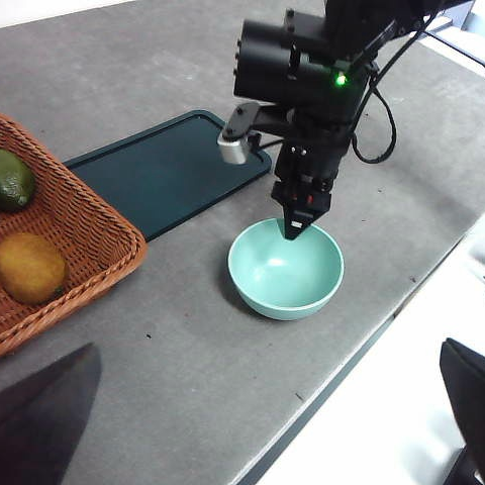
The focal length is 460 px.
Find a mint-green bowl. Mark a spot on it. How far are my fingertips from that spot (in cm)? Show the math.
Where the fingertips would meet: at (275, 353), depth ≈ 12.3 cm
Mint-green bowl: at (286, 278), depth ≈ 52.8 cm
Forward = object depth - fingertip depth = 52.8 - 12.3 = 40.5 cm
Right of the fingertips ≈ 1.5 cm
Down from the fingertips ≈ 1.1 cm
Straight-line distance = √(forward² + right² + down²) = √(40.5² + 1.5² + 1.1²) = 40.5 cm
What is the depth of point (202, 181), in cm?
61.3
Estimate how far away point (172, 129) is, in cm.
67.4
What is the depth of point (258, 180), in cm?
64.0
